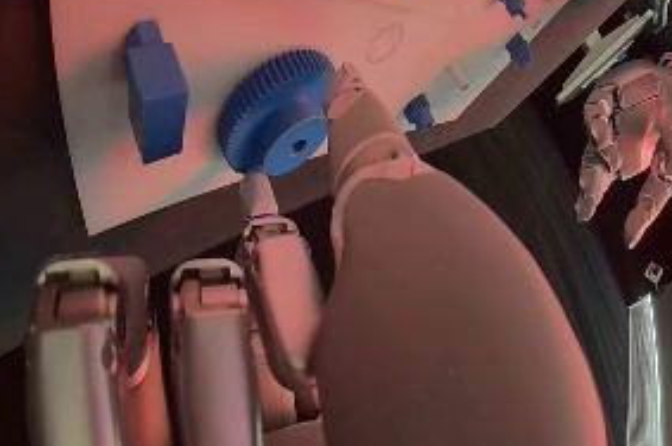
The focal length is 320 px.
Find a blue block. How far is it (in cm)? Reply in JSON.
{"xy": [153, 88], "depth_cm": 6.4}
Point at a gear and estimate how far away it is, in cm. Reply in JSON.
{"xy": [276, 112], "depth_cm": 12.4}
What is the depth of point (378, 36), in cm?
14.4
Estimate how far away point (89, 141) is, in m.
0.085
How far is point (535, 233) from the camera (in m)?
1.248
